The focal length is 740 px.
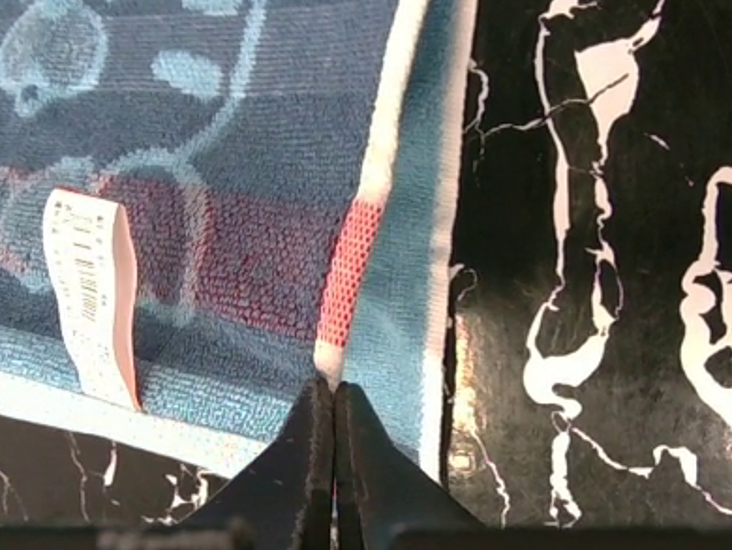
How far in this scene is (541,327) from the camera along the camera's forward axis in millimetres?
195

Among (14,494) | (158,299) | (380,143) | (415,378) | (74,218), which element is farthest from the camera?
(14,494)

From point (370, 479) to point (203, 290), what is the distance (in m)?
0.104

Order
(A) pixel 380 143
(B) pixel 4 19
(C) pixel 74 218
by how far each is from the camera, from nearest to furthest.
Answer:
(C) pixel 74 218, (A) pixel 380 143, (B) pixel 4 19

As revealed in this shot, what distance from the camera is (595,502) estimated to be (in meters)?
0.200

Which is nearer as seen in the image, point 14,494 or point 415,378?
point 415,378

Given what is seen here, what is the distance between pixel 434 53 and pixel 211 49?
61mm

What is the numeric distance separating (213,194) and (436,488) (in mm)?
123

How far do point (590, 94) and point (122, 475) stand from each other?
0.720 feet

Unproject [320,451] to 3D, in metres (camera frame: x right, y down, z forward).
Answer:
(-0.007, 0.025, 0.104)

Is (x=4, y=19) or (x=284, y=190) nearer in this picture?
(x=284, y=190)

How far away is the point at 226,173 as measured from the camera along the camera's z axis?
19.2 centimetres

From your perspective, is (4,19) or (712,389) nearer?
(712,389)

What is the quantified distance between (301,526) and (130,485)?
9.05 inches

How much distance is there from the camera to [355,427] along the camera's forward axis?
0.375ft

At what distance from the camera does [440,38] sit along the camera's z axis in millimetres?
180

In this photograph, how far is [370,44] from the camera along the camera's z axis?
0.178 metres

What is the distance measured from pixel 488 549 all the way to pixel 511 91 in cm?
16.3

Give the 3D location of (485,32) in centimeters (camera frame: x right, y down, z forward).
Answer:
(2.9, -5.9, 18.3)

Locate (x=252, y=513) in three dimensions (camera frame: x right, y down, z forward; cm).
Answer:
(-1.3, 2.7, 8.1)

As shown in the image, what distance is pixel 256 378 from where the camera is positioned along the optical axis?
0.175 m

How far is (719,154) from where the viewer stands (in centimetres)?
16.7

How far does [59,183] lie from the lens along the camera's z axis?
214 mm
